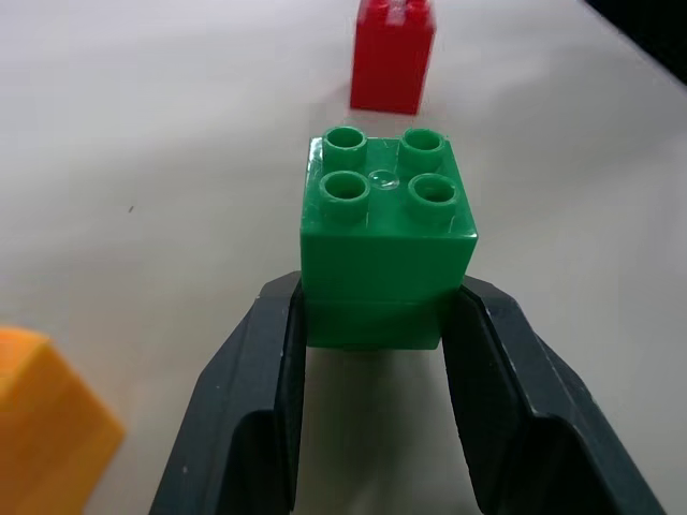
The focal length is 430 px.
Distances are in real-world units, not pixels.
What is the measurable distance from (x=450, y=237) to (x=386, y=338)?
3.3cm

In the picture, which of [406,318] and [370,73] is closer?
[406,318]

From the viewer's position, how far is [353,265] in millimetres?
83

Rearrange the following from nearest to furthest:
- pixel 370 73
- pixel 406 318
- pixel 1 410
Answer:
pixel 1 410 → pixel 406 318 → pixel 370 73

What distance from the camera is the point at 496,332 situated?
72 millimetres

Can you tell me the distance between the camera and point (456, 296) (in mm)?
88

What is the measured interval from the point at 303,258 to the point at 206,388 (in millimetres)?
30

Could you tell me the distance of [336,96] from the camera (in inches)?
8.35

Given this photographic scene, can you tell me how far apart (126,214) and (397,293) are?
4.15 inches

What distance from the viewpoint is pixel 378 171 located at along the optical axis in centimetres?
9.1

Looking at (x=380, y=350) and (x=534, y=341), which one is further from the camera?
(x=380, y=350)

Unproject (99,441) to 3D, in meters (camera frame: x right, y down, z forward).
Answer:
(-0.052, 0.039, 0.089)

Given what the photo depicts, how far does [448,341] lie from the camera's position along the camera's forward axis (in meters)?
0.09

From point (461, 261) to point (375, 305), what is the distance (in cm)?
2.1

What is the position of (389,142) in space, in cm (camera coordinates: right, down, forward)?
(1.1, -2.8, 10.0)

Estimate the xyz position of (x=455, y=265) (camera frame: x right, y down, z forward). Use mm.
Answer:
(22, 1, 82)

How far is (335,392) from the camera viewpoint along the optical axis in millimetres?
94

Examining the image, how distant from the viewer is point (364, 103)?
20.1cm

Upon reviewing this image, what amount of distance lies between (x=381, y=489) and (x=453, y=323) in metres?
0.04

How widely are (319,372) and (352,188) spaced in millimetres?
43

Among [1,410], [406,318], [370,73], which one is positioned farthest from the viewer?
[370,73]

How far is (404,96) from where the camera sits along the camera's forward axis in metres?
0.20

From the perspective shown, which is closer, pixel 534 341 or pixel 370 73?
pixel 534 341
